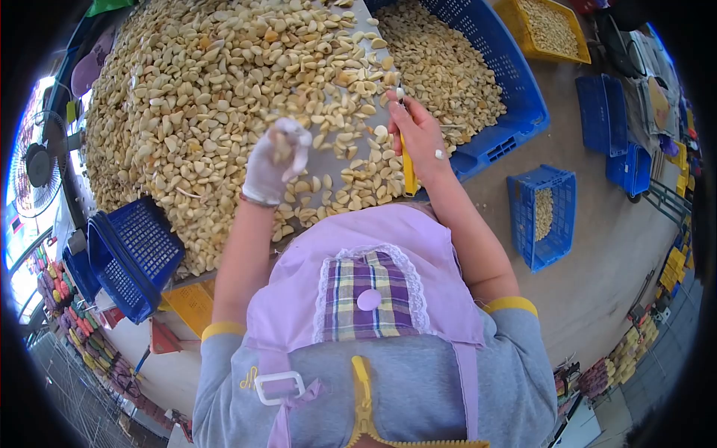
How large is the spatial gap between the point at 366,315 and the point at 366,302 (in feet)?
0.035

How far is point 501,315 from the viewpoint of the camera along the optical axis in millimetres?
228

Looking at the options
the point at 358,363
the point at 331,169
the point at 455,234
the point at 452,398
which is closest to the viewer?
the point at 452,398

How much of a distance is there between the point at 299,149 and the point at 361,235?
14.9 cm

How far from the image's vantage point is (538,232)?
1.197m

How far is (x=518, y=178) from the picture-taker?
107.3 cm

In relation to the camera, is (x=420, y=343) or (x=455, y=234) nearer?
(x=420, y=343)

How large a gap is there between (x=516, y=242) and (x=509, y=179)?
0.442 metres

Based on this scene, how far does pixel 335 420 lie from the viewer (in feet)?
0.442

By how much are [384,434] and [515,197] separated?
1.391m

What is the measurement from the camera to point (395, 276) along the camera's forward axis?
0.202 metres

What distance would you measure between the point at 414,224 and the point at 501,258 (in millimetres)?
164

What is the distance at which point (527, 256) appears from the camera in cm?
109.7

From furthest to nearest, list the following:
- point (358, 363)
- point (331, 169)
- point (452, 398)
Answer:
1. point (331, 169)
2. point (358, 363)
3. point (452, 398)

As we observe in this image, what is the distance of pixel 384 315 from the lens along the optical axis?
0.163 meters

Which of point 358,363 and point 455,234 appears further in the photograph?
point 455,234

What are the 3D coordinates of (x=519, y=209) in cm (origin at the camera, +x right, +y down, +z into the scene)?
(94.6, -10.7, 111.2)

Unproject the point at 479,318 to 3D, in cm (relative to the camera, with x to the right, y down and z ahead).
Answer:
(11.3, 8.5, 18.2)

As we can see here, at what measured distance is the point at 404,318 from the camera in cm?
16.6

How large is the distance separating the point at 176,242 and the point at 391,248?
0.470m

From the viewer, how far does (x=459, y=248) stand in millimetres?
326

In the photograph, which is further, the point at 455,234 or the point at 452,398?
the point at 455,234

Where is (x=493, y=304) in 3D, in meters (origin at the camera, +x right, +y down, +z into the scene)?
(0.175, 0.101, 0.250)
